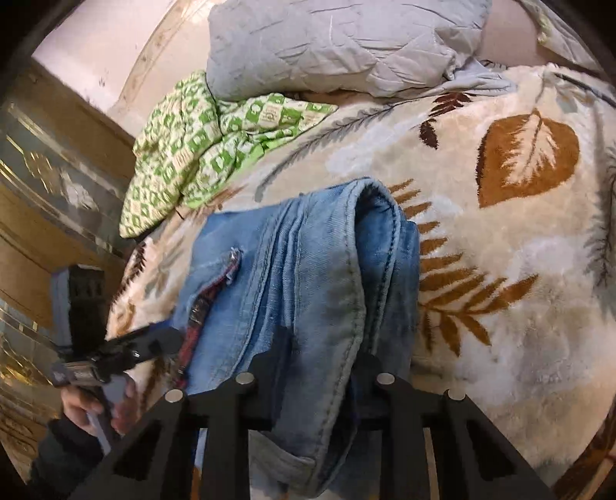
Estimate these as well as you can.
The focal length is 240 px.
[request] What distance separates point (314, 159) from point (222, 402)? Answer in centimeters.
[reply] approx. 29.5 cm
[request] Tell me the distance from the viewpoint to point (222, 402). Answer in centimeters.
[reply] approx. 6.4 cm
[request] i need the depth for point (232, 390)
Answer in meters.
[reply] approx. 0.070 m
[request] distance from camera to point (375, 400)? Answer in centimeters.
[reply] approx. 7.1 cm
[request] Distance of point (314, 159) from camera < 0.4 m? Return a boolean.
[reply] true
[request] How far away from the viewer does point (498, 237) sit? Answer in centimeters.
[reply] approx. 12.6 cm
